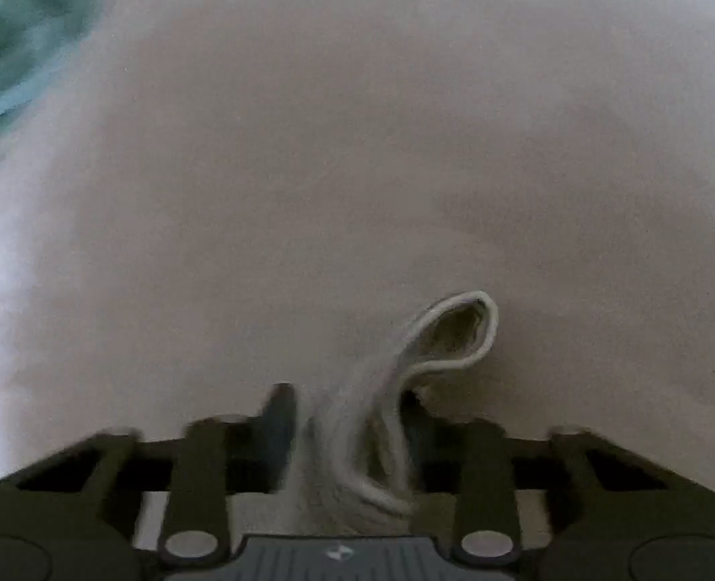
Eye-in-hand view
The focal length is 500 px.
**Question:** Depth order question: does point 111,292 come after point 586,295 going away from the camera?
a) No b) Yes
**Answer:** b)

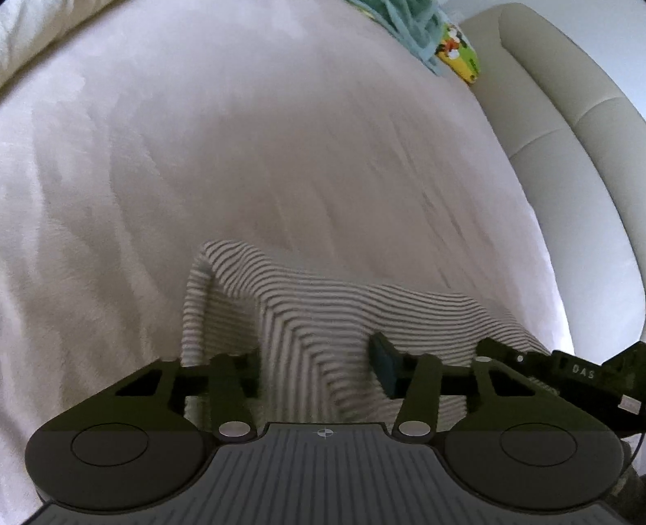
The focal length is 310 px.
**Question:** Depth order question: does point 103,352 come after point 336,42 going away from the camera?
a) Yes b) No
**Answer:** b)

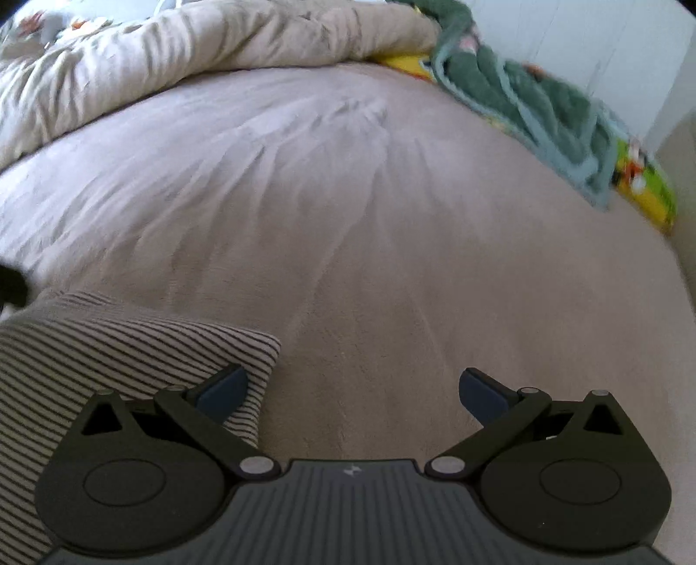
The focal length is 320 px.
**Question:** Depth order question: does point 91,199 come after point 391,36 going away from the camera?
a) Yes b) No
**Answer:** b)

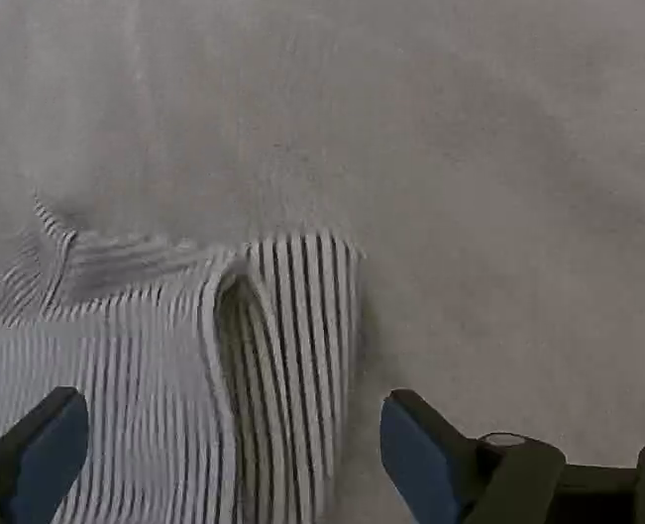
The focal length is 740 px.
**Question:** Depth order question: does point 374,291 come after point 52,244 going away from the camera?
a) Yes b) No
**Answer:** b)

